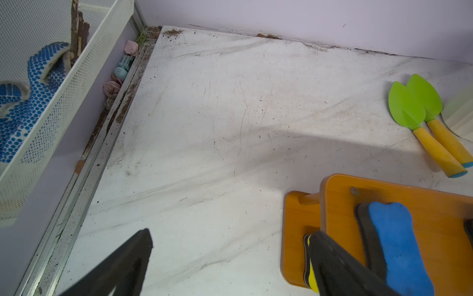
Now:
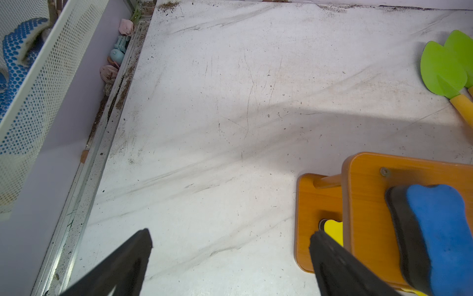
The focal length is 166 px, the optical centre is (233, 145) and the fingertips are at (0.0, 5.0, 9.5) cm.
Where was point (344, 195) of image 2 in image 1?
[321, 209]
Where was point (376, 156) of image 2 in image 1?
[346, 177]
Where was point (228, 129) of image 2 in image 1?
[223, 147]
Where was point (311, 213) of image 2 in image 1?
[297, 228]
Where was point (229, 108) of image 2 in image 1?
[224, 128]
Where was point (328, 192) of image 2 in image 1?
[312, 209]
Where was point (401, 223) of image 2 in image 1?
[366, 234]
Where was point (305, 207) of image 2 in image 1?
[291, 222]
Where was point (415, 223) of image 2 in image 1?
[375, 233]
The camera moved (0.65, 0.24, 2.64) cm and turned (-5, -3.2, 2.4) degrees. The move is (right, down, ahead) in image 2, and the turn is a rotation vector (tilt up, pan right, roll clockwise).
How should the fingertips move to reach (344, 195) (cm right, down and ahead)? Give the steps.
Match in image 1: (321, 209)
Lens distortion: small
With the camera's turn undone = (321, 209) rotated by (5, 3.2, -2.4) degrees = (333, 191)
Shift in x = 333 - 344 = -11 px
Pixels from centre = 333 - 233 = 100 px
Depth = (focal length · move right - pixels from centre · move ahead) / shift = (166 · 0.65 - 100 · 2.64) / (-11) = (107.9 - 264) / (-11) = -156.1 / (-11) = 14.2 cm
Right of the camera ≈ 9.6 cm
Down from the camera ≈ 4.0 cm
From the fingertips = (right, down, depth) - fingertips = (9.6, 4.0, 14.2) - (0.0, 5.0, 9.5) = (9.6, -1.0, 4.7) cm
Between the fingers? no
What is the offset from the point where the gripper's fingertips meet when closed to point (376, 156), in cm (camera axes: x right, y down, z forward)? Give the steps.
Match in image 1: (346, 177)
Lens distortion: small
With the camera's turn undone = (346, 177) rotated by (5, 3.2, -2.4) degrees = (360, 158)
Shift in x = 360 - 376 = -16 px
Pixels from centre = 360 - 233 = 127 px
Depth = (focal length · move right - pixels from centre · move ahead) / shift = (166 · 0.65 - 127 · 2.64) / (-16) = (107.9 - 335.28) / (-16) = -227.38 / (-16) = 14.2 cm
Right of the camera ≈ 12.3 cm
Down from the camera ≈ 0.8 cm
From the fingertips = (right, down, depth) - fingertips = (12.3, 0.8, 14.2) - (0.0, 5.0, 9.5) = (12.3, -4.2, 4.7) cm
Between the fingers? no
